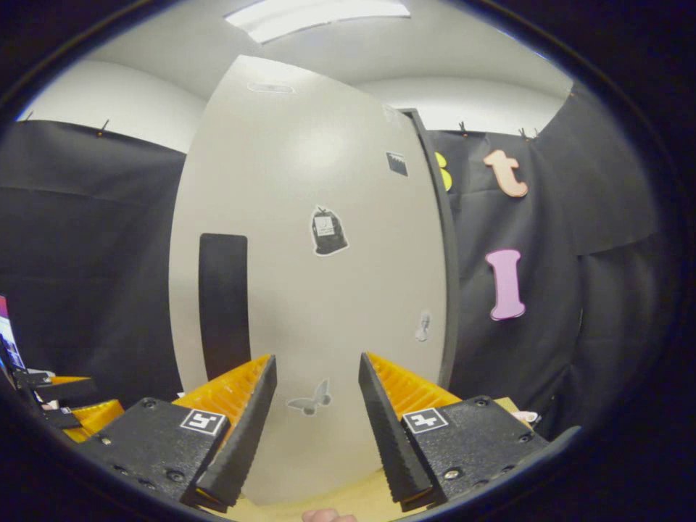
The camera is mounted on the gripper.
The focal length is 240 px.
distance the point at x=391, y=389 and the point at x=218, y=205
Measure in centimeters.

18

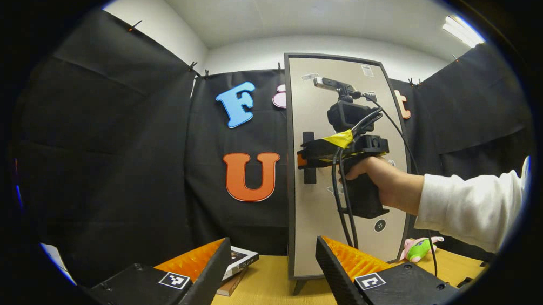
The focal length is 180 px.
distance the point at x=259, y=146 and the point at x=250, y=258
Measure in centimeters.

63

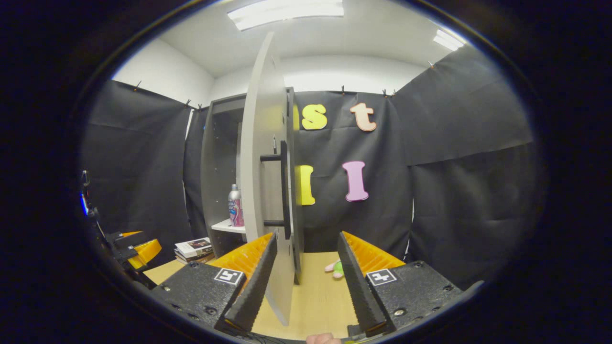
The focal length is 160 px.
distance the point at x=424, y=199 and the point at x=307, y=147
Measure in centimeters.

93

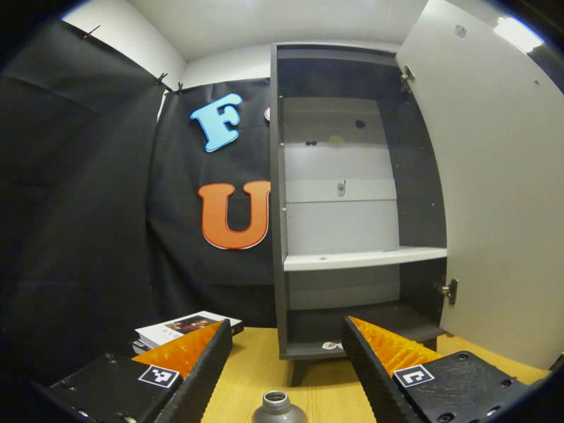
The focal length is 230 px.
distance the point at x=411, y=227 and the point at x=408, y=113
Measure in centimeters.

34

